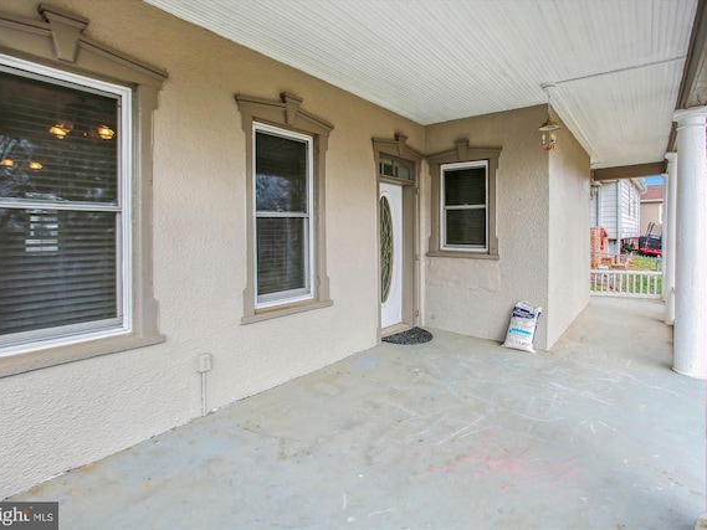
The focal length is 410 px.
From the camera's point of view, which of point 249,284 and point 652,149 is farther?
point 652,149

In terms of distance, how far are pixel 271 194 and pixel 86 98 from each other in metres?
1.49

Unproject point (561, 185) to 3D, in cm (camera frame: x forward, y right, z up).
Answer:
(515, 268, 102)

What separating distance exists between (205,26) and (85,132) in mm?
1174

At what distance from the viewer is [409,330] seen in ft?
17.7

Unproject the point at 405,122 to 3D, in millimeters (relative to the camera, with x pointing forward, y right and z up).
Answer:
(5211, 676, 1832)

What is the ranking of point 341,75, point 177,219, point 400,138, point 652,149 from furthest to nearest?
point 652,149 → point 400,138 → point 341,75 → point 177,219

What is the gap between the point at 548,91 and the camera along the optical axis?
13.7ft

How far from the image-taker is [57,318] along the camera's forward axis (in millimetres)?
2470

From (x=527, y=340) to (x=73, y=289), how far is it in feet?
13.9

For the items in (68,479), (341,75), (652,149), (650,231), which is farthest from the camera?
(650,231)

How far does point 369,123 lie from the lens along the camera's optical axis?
15.1 feet

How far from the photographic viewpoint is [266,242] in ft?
12.0

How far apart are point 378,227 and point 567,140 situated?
305cm

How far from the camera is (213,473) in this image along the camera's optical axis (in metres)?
2.35

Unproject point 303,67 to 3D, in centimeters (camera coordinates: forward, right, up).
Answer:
(372, -44, 179)

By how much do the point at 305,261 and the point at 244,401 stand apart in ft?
4.61

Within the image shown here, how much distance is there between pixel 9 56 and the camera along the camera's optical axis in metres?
2.21

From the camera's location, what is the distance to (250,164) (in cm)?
336

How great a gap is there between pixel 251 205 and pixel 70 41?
58.3 inches

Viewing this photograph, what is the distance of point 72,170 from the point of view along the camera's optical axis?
2.48m

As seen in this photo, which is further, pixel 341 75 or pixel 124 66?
pixel 341 75
